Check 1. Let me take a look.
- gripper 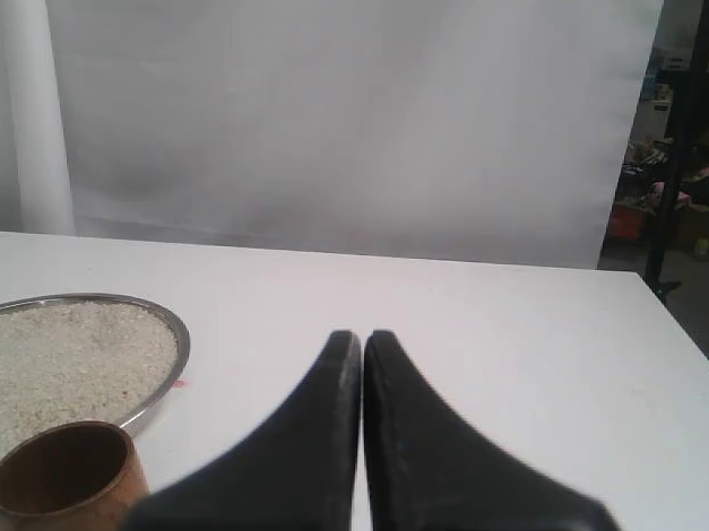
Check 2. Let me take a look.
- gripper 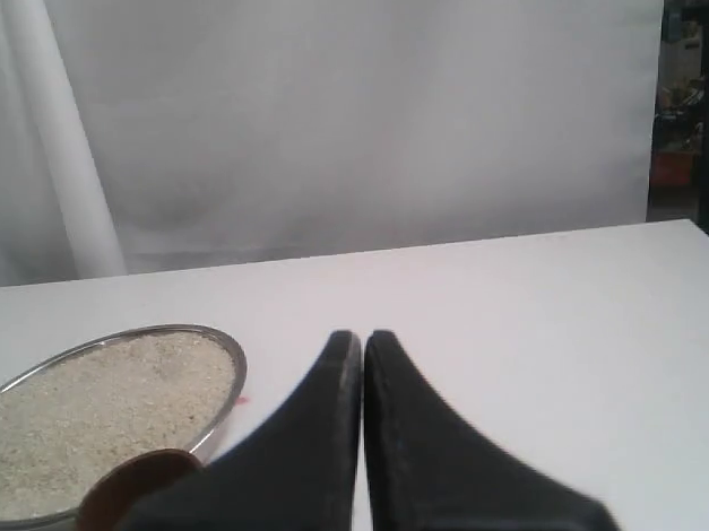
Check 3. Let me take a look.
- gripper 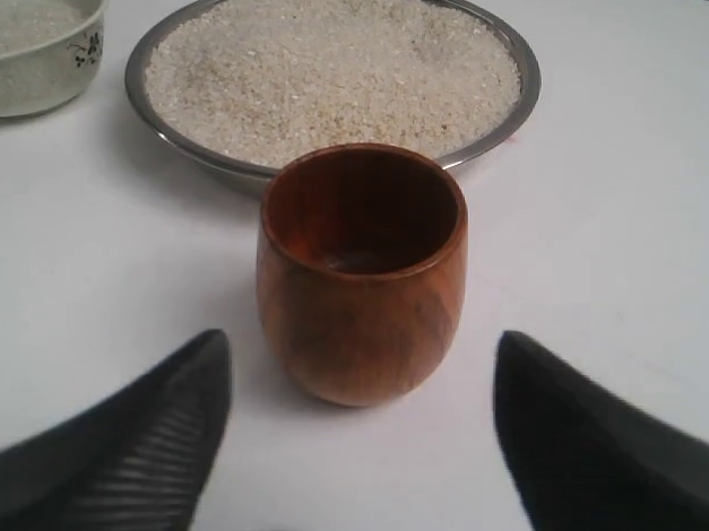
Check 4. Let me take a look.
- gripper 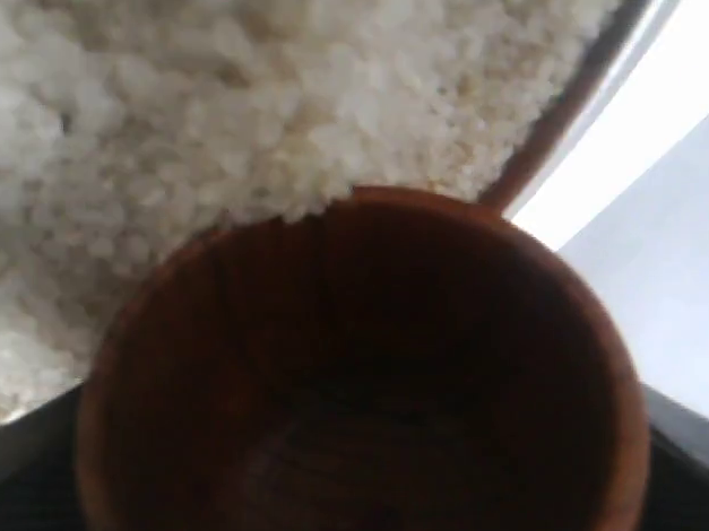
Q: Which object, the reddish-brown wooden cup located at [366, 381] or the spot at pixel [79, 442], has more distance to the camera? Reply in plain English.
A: The more distant is the reddish-brown wooden cup located at [366, 381].
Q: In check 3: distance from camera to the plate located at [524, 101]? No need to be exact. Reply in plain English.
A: I'd say 12in.
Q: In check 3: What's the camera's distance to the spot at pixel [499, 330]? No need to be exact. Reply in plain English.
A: 10in from the camera.
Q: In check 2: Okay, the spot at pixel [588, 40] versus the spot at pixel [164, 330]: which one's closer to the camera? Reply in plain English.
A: Looks like the spot at pixel [164, 330].
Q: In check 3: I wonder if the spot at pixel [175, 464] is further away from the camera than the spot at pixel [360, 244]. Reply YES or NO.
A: NO
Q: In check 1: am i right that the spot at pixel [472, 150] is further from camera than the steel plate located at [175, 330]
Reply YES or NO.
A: YES
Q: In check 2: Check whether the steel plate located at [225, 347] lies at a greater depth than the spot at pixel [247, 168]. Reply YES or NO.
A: NO
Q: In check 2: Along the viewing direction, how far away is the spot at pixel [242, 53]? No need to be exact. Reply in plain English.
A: I'd estimate 30in.
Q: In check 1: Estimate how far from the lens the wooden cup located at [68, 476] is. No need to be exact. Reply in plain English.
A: 13in from the camera.
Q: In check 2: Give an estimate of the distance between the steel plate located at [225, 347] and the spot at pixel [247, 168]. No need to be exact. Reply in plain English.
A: Approximately 16in.
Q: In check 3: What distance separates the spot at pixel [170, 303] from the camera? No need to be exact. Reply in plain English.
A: Maybe 10in.
